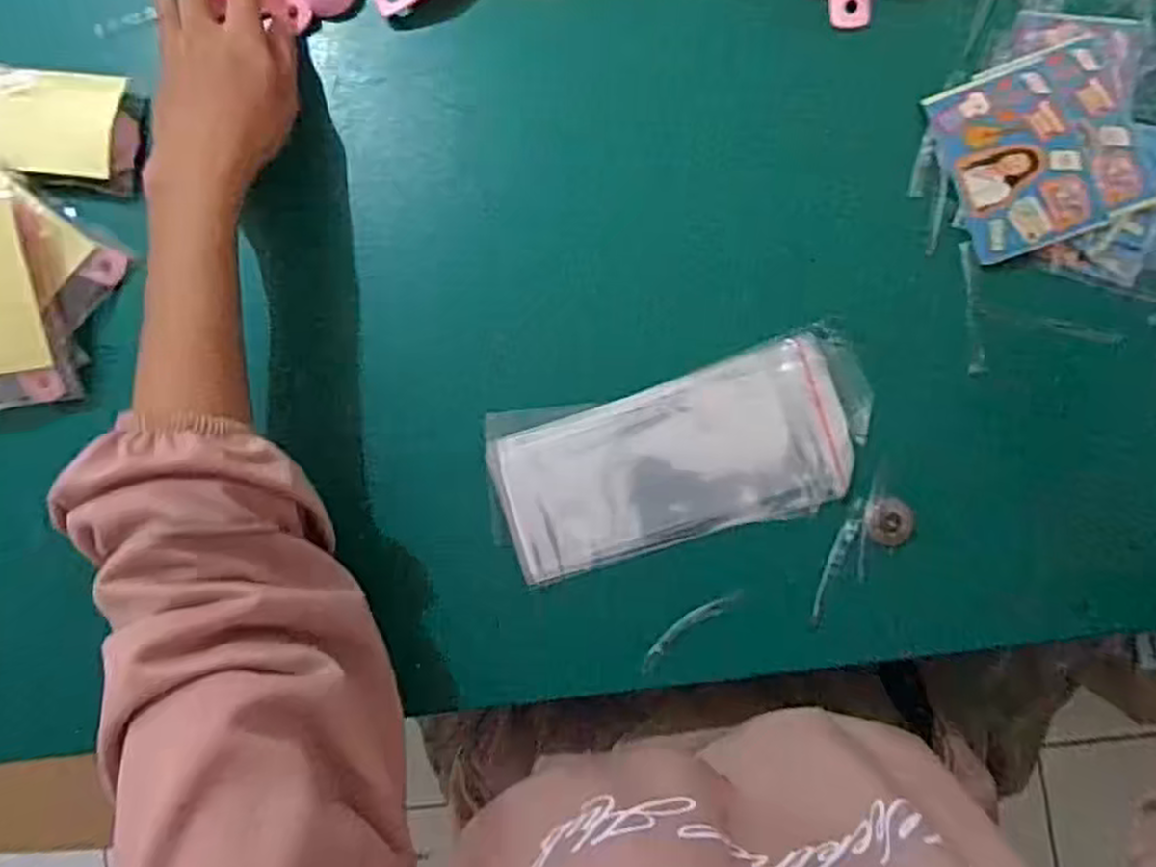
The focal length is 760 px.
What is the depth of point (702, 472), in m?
0.390
